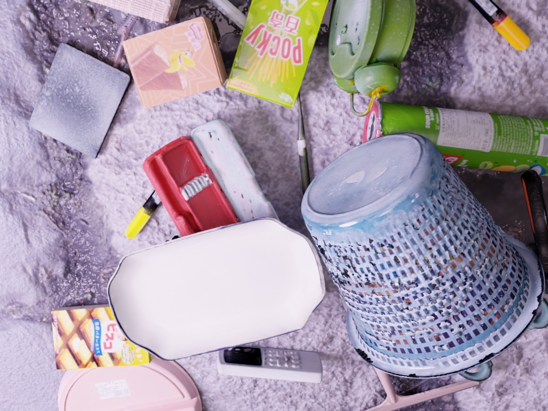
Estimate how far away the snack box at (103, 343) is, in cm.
75.7
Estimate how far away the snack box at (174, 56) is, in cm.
61.1
